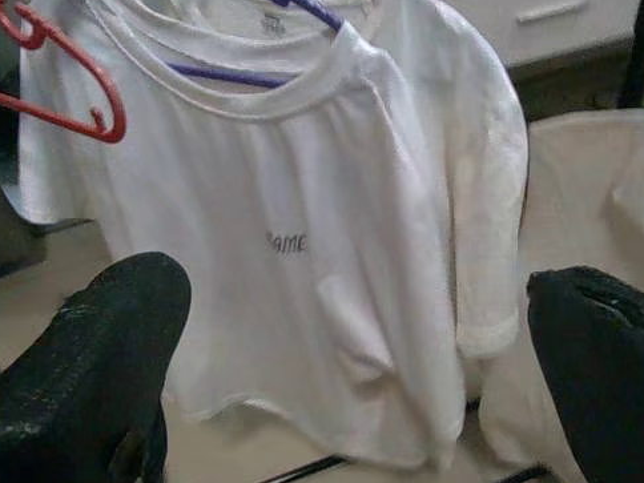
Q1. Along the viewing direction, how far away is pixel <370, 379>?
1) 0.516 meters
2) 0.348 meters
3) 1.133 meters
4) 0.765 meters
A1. 1

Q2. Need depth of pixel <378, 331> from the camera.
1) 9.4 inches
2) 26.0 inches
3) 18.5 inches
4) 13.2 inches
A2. 3

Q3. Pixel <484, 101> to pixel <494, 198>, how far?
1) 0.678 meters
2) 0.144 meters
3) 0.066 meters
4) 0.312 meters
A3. 3

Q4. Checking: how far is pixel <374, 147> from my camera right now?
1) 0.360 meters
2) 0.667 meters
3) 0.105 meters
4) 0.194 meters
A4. 1

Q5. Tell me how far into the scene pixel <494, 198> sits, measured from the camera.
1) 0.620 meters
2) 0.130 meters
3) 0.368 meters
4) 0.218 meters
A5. 3

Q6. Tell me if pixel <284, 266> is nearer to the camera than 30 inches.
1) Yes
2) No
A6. 1

